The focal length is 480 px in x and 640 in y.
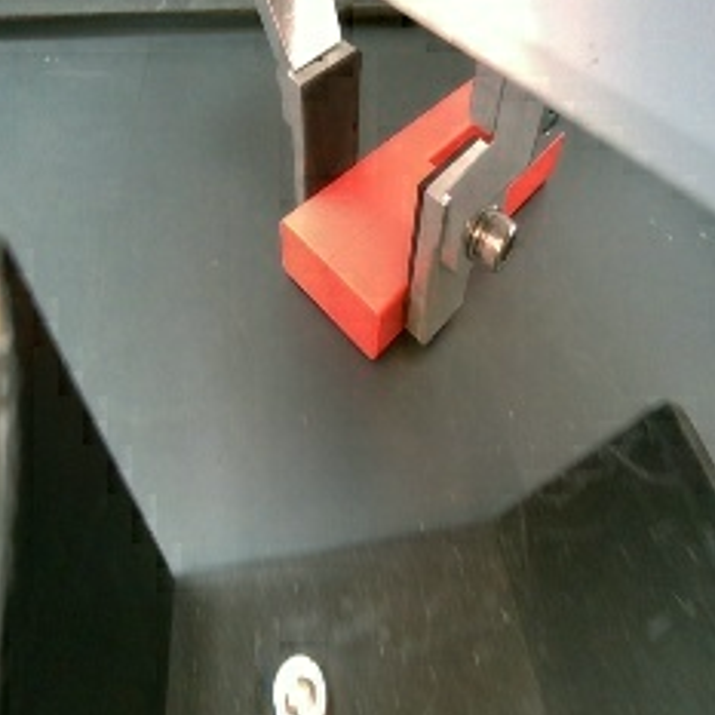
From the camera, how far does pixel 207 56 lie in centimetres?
22.1

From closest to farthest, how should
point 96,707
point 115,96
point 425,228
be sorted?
point 96,707, point 425,228, point 115,96

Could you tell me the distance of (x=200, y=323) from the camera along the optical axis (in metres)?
0.142

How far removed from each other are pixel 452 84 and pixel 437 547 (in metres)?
0.169

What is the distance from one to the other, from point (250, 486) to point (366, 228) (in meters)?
0.065

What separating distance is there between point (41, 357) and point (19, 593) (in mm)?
19

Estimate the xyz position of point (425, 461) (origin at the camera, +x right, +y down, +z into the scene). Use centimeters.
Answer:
(1.7, 2.0, 12.3)

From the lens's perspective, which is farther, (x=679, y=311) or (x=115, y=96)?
(x=115, y=96)

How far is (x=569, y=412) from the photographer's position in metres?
0.133

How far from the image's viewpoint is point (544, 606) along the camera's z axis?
0.096 metres

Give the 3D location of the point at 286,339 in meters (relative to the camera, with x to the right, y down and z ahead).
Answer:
(-0.021, -0.004, 0.140)

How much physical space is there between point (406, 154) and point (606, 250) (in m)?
0.073

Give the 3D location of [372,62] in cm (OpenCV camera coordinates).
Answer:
(0.7, -10.4, 22.5)

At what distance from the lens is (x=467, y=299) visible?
15.2 cm

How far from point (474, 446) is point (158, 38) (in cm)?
21.1

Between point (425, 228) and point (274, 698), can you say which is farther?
point (425, 228)

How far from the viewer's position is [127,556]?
0.245 feet

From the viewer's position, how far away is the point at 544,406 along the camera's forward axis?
13.3 cm

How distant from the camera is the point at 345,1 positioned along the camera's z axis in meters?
0.235

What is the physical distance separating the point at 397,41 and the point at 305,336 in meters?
0.151

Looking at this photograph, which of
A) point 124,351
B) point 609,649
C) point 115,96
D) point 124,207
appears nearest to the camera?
point 609,649

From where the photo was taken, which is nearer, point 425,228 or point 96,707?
point 96,707

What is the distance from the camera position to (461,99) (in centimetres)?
18.2
